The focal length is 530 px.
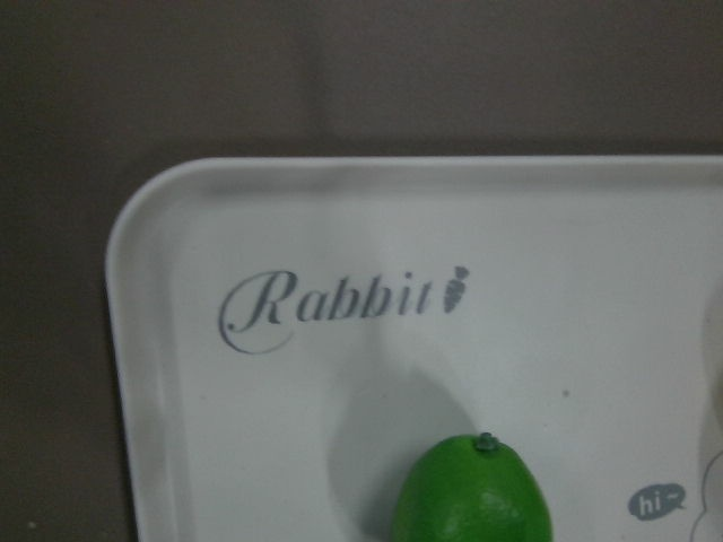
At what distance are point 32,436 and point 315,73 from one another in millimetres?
149

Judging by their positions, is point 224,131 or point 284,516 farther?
point 284,516

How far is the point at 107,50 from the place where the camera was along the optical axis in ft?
0.516

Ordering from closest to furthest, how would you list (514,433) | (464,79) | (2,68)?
1. (2,68)
2. (464,79)
3. (514,433)

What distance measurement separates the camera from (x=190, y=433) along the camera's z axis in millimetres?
178

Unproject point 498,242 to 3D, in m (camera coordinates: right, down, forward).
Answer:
(0.050, -0.012, 0.192)

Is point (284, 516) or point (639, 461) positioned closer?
point (284, 516)

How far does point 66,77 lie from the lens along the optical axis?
15.6 centimetres

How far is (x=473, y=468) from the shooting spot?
16.2 cm

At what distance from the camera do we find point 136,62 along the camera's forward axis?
15.9 centimetres

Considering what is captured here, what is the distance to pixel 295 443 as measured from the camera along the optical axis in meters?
0.187

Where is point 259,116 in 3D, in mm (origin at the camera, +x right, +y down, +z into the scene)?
(-33, -51, 169)

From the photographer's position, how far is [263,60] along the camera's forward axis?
16.7 centimetres

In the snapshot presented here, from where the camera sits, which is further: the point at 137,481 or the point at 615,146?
the point at 615,146

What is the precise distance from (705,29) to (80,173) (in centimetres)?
22.8

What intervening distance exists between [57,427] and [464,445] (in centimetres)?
13.3

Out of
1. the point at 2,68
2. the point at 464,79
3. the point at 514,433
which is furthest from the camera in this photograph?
the point at 514,433

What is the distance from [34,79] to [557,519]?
0.806ft

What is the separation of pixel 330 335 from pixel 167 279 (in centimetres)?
5.7

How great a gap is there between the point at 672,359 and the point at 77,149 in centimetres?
23.3

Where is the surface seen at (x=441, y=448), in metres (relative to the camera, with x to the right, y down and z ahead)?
(0.026, 0.058, 0.174)

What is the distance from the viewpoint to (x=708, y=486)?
23.0 centimetres

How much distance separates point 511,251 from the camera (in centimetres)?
19.3
